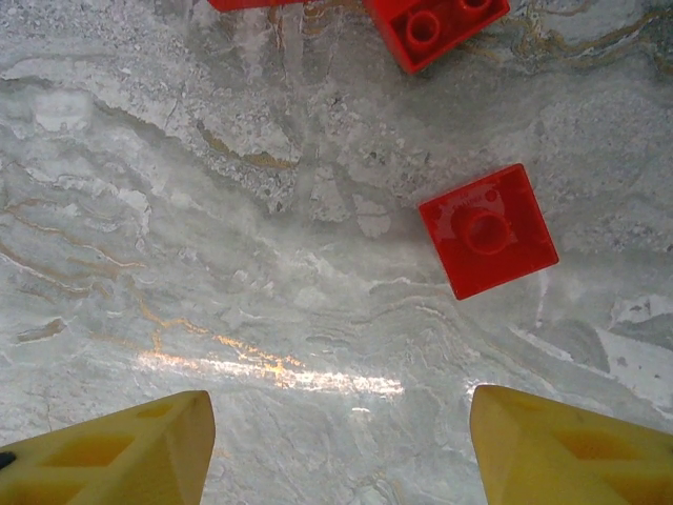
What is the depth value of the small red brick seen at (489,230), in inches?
About 4.8 in
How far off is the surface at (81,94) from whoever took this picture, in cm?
About 15.3 cm
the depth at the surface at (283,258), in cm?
About 15.5 cm
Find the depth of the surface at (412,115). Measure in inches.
About 5.5 in
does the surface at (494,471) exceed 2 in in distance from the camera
Yes
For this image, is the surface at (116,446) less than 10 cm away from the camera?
Yes
